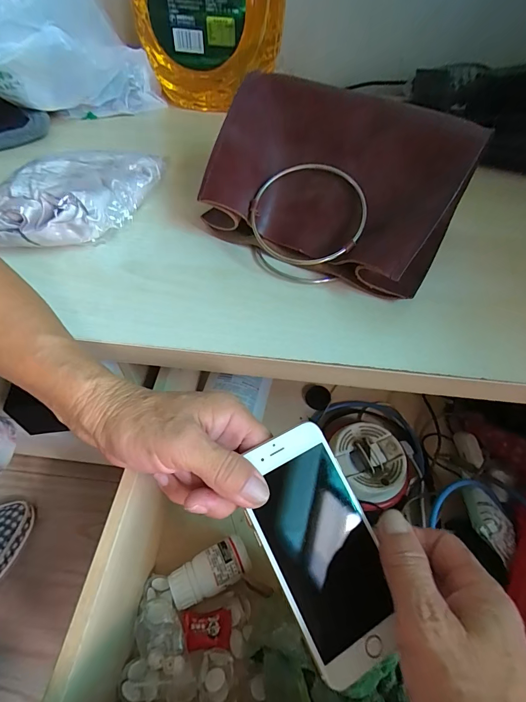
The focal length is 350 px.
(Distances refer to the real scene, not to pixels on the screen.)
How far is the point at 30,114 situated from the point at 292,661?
68.9 cm

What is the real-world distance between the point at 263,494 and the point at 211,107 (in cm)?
57.9

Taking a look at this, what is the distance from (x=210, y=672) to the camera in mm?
303

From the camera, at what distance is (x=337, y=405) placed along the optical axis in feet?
1.565

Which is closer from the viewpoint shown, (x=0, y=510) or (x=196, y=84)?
(x=0, y=510)

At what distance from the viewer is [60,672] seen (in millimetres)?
212

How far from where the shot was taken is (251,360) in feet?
0.862

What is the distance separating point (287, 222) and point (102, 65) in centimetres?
37.0

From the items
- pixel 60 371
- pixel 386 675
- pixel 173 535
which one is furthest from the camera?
pixel 173 535

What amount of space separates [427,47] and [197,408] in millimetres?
818

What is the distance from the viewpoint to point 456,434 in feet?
1.494

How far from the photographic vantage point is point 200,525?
378mm

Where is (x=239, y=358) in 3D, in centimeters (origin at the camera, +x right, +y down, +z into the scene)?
(-1.7, 0.6, 26.3)

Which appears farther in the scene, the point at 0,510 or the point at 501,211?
the point at 0,510

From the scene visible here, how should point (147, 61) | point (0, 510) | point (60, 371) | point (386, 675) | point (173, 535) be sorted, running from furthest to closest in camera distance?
point (147, 61) > point (0, 510) > point (173, 535) > point (386, 675) > point (60, 371)

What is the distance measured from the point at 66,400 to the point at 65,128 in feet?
1.571

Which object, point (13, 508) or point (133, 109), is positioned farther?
point (133, 109)

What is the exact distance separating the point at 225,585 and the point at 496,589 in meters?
0.235

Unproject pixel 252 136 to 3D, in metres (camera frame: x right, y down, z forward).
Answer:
(-0.009, -0.187, 0.309)

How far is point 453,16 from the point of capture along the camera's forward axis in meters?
0.615

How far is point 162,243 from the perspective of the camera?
1.112 ft

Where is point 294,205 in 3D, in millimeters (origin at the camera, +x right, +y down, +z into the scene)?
(29, -134, 327)

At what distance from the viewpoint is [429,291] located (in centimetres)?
29.8
